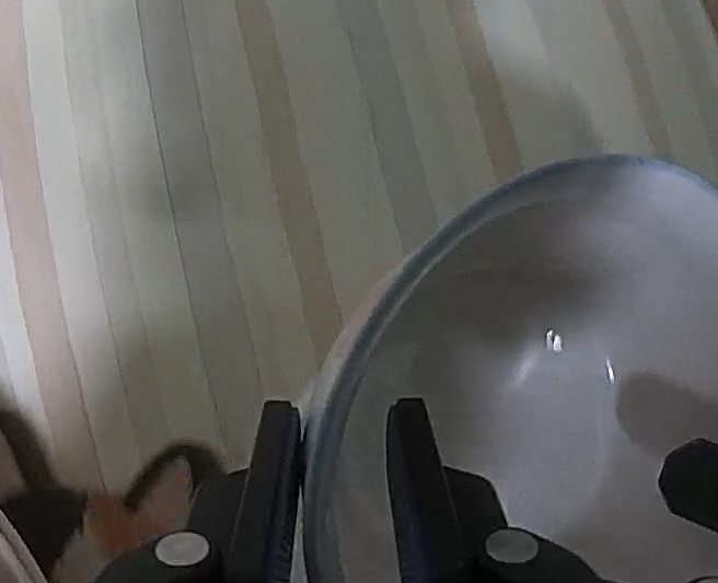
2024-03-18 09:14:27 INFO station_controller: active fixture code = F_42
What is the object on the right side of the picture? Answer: It is a shiny, pale bowl with a blue rim.
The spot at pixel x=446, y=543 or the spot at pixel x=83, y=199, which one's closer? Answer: The spot at pixel x=446, y=543
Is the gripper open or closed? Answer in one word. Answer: Open
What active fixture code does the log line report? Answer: The active fixture code is F_42.
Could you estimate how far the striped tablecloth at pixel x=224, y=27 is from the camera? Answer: Roughly 23.4 cm
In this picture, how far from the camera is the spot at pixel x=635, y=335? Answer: Roughly 15.5 cm
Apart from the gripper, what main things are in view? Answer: A bowl, striped cloth, and a partly visible orange-and-black object
